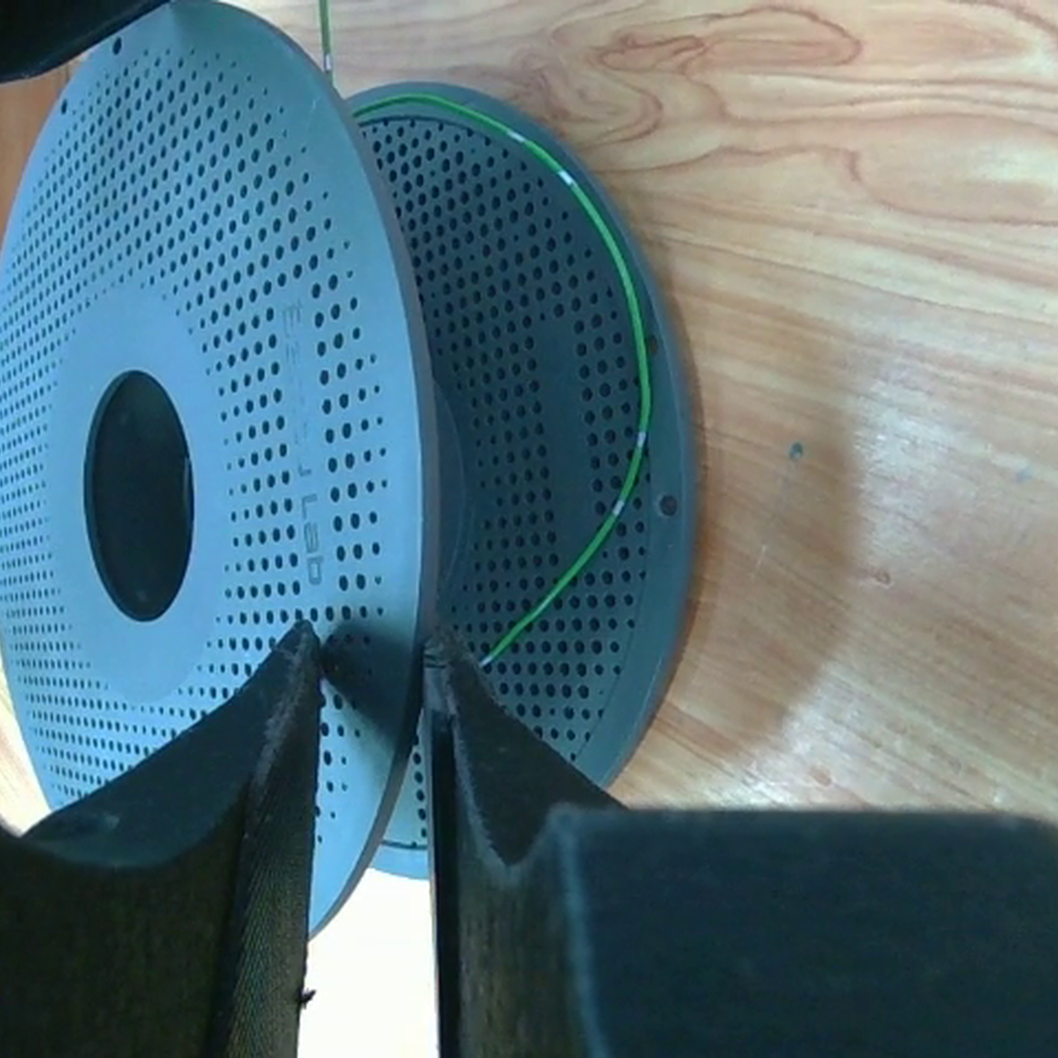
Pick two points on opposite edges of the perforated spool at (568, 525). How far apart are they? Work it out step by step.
Actual span: about 14.4 cm
Opposite edges: (494, 102), (612, 777)
Span in pixels = sqrt((612 - 494)^2 + (777 - 102)^2) = 685 px
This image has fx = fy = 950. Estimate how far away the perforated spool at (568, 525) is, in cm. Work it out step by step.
Depth = focal length * actual span / span in pixels = 950 * 14.4 / 685 = 20.0 cm
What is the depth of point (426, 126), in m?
0.216
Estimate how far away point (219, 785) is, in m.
0.083
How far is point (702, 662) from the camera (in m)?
0.183
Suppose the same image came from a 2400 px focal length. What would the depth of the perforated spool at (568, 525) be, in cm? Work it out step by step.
Depth = focal length * actual span / span in pixels = 2400 * 14.4 / 685 = 50.5 cm
